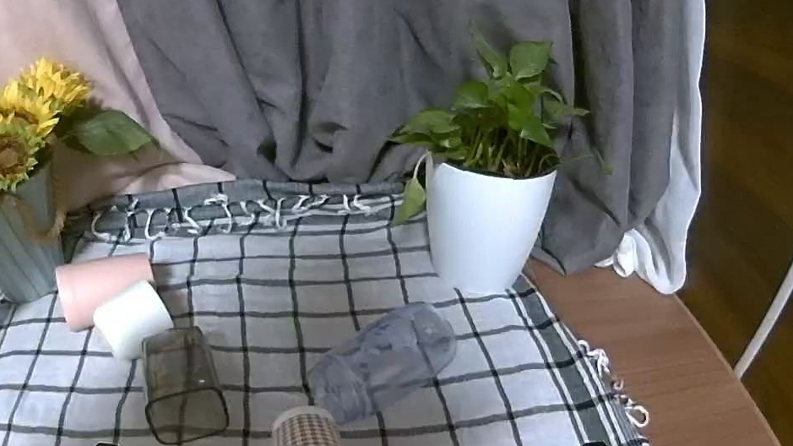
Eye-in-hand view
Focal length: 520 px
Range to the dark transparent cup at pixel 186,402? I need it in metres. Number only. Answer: 0.454
